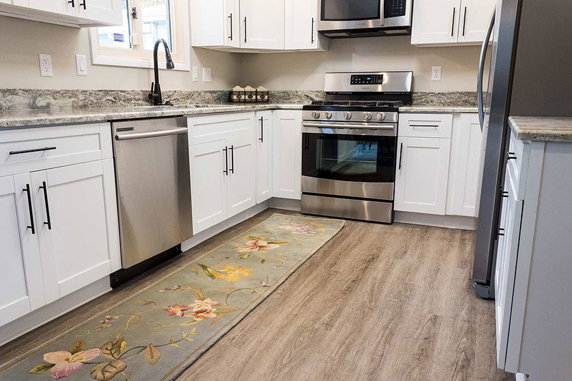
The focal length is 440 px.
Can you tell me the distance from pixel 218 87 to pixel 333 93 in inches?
42.1

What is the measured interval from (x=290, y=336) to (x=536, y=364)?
92 cm

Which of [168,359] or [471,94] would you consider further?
[471,94]

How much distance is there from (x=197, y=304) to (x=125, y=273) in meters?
0.52

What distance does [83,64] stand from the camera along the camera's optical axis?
8.77ft

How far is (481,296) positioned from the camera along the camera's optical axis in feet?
7.42

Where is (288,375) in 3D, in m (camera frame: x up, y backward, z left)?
(-0.69, -1.64, -0.01)

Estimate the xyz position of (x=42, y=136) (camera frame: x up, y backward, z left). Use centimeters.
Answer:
(22, -182, 101)

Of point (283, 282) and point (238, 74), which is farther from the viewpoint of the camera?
point (238, 74)

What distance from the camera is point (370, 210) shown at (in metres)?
3.58

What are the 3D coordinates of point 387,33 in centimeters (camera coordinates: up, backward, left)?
(132, -371, -85)

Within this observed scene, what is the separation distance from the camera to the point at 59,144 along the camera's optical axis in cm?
190

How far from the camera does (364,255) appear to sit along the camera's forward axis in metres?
2.85

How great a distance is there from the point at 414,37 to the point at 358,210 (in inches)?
56.3

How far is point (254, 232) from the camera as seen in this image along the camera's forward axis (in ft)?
10.8

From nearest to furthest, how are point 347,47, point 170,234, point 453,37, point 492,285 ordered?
point 492,285
point 170,234
point 453,37
point 347,47

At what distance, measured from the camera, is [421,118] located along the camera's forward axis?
3312mm

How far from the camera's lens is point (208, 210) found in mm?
2982

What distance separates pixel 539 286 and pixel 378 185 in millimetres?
2160

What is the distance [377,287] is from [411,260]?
0.51 meters

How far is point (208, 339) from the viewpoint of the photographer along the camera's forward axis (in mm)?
1869

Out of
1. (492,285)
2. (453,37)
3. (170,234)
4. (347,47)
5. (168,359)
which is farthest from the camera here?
(347,47)

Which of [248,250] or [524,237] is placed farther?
[248,250]
